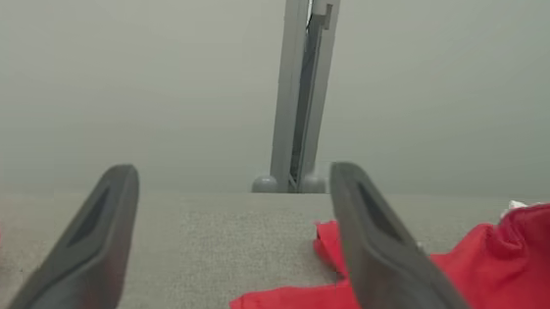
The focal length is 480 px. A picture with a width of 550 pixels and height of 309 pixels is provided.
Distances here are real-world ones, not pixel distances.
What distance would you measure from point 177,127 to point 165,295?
413 mm

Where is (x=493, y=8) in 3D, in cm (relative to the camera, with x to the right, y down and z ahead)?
(30.0, -20.2, 67.0)

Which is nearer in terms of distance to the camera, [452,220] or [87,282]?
[87,282]

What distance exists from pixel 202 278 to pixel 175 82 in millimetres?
394

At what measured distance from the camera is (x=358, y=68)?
0.693 meters

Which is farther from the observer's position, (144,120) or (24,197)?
(144,120)

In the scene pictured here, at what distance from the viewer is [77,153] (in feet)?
2.237

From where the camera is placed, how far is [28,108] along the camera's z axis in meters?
0.644

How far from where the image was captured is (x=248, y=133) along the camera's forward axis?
704 mm

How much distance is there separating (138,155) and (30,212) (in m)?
0.315

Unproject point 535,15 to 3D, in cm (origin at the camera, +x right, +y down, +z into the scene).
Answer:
(36.1, -19.4, 67.9)

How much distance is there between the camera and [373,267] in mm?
82

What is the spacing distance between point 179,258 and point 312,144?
42.8cm

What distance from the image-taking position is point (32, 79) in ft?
2.059

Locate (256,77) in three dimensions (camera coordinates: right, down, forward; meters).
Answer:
(-0.026, -0.109, 0.668)

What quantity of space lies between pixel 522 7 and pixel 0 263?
0.695 meters

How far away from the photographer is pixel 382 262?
0.261ft

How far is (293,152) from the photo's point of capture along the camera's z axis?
2.449ft

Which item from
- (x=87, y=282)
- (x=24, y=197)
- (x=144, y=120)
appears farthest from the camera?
(x=144, y=120)

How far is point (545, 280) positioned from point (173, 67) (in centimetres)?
50.2

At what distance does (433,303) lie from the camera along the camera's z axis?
0.235 feet

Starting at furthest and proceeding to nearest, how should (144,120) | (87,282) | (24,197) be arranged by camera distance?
(144,120)
(24,197)
(87,282)

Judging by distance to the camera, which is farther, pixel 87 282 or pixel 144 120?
pixel 144 120
